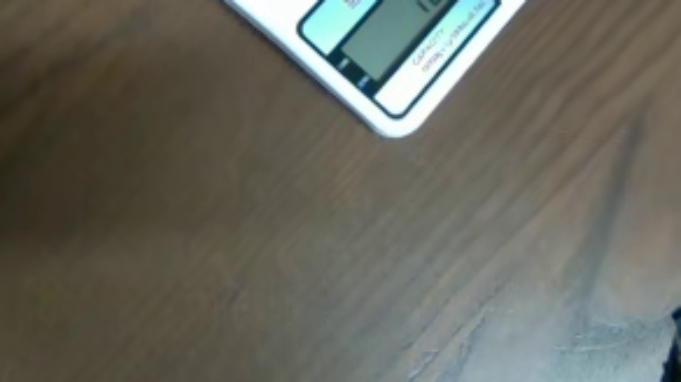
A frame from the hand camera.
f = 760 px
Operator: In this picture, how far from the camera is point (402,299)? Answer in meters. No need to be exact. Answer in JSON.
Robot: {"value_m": 0.31}
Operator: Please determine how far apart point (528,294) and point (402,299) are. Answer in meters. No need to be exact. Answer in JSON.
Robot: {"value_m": 0.05}
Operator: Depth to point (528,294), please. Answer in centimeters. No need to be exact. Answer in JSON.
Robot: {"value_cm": 31}
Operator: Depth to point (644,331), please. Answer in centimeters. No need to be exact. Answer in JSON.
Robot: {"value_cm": 31}
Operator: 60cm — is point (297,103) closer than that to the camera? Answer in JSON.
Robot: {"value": true}
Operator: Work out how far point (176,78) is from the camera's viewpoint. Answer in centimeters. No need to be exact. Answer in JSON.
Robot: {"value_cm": 31}
